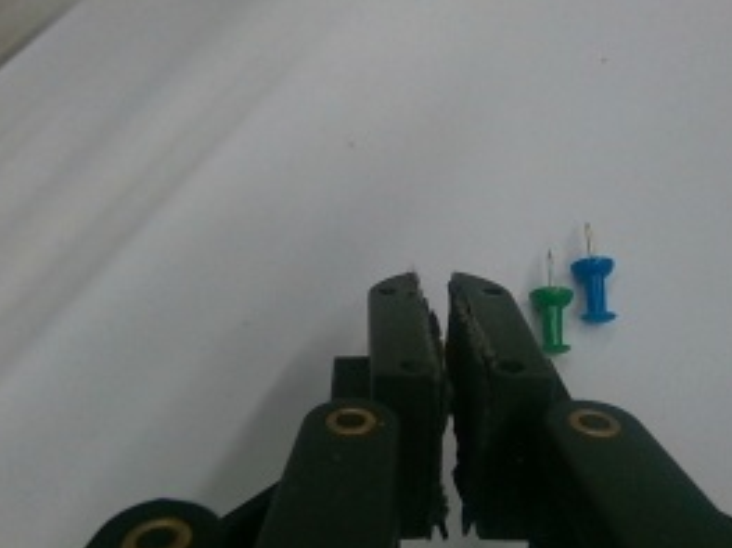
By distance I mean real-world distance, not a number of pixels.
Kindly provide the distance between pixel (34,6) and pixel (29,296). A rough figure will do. Roughly 0.09 metres
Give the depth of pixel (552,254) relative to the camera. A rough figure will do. Roughly 0.14 metres
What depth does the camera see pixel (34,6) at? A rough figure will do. Roughly 0.17 metres
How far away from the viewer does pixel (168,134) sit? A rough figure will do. Roughly 0.15 metres
